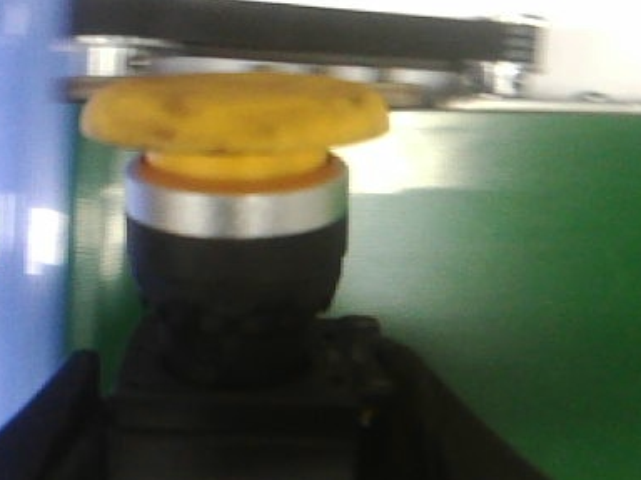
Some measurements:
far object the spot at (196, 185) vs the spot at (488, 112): the spot at (488, 112)
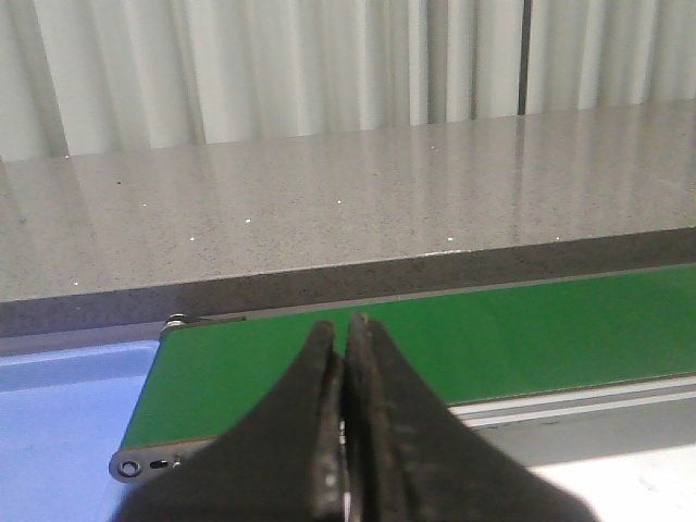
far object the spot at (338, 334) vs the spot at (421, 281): the spot at (421, 281)
